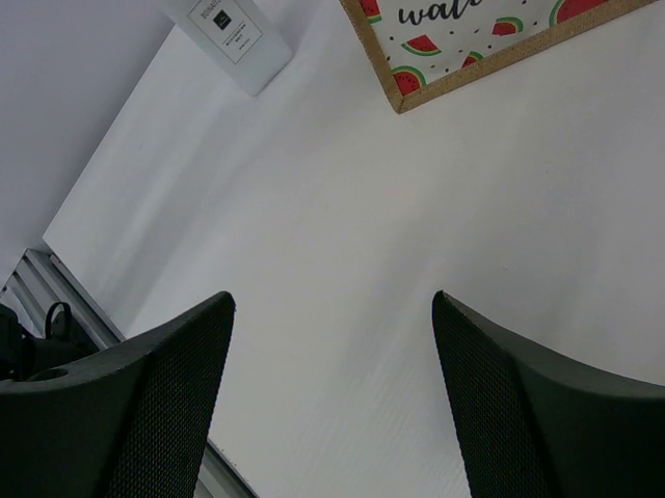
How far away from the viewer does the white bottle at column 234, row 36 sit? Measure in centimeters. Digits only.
43.3
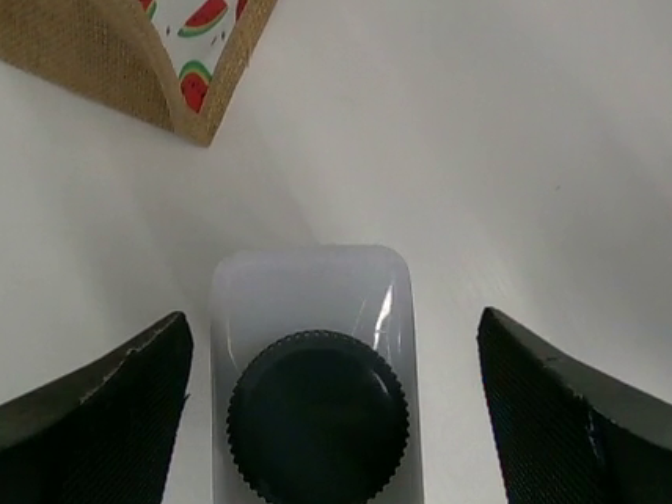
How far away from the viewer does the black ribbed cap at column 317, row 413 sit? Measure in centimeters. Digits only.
11.7
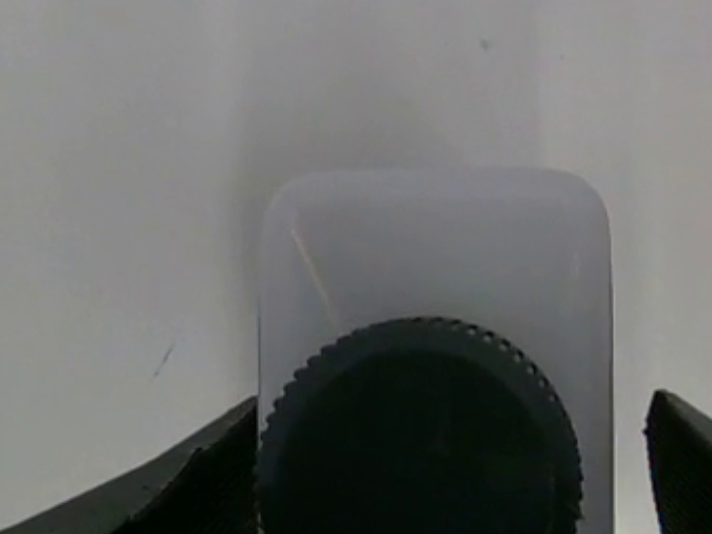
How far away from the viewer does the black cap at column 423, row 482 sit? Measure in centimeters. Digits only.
9.0
